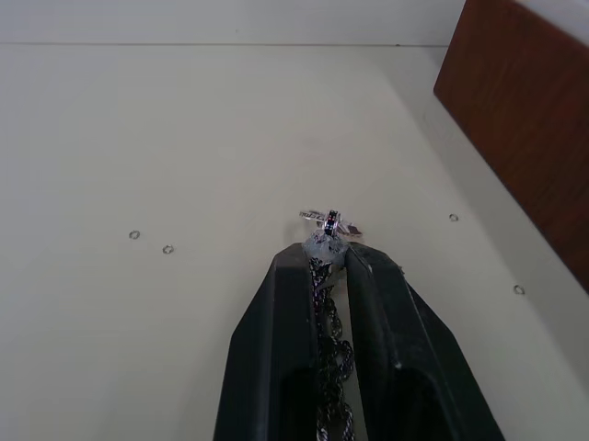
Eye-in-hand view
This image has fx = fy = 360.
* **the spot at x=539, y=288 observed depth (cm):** 11.0
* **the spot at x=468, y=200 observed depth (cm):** 13.4
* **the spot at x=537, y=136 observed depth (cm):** 12.2
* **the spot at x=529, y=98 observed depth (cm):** 12.4
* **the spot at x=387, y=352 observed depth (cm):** 6.1
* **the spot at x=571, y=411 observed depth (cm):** 8.6
